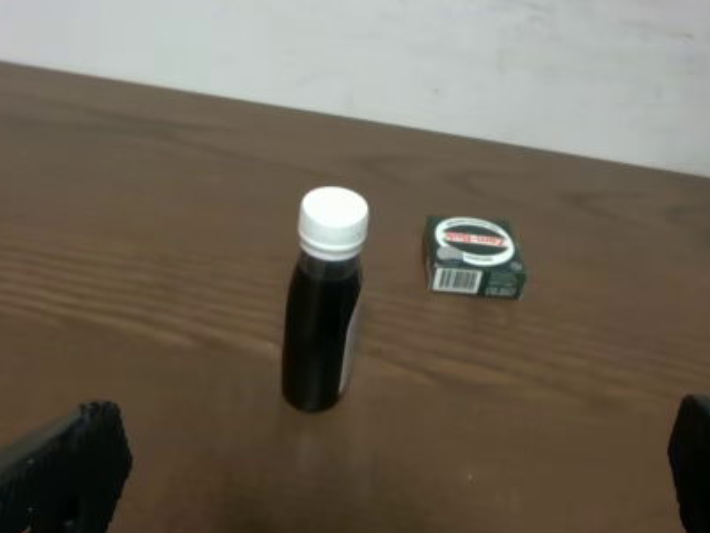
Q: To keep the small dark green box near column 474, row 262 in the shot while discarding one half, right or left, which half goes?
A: Left.
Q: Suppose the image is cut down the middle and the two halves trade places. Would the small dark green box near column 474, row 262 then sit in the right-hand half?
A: No.
